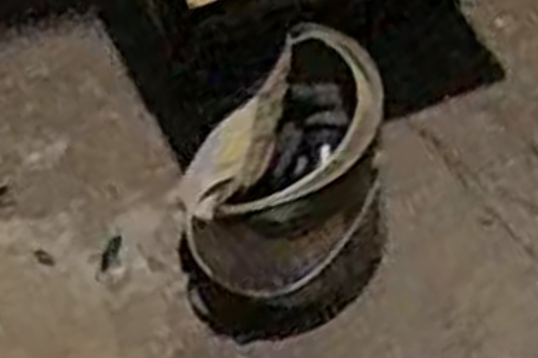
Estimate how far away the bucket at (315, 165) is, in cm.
92.4
